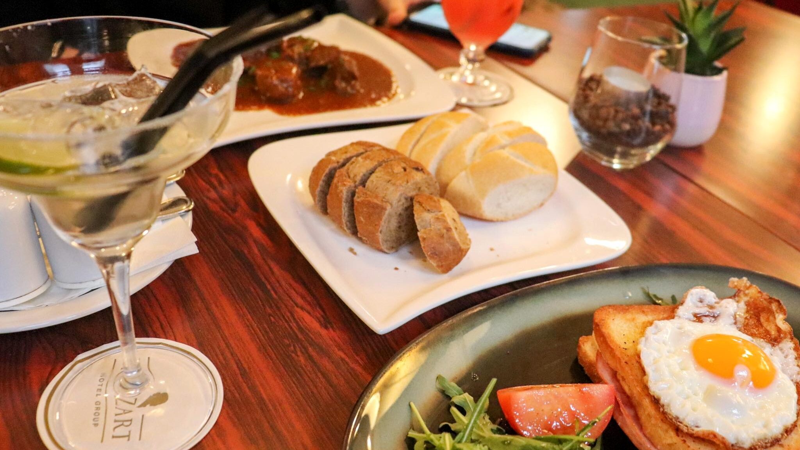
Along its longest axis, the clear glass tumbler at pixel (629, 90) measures 12 cm.
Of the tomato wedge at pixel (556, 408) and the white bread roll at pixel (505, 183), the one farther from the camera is the white bread roll.
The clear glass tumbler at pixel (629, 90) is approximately 8 cm in width.
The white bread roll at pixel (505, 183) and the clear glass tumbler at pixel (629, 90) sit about 14 cm from each other.
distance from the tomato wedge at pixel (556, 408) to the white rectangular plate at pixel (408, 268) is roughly 14 cm
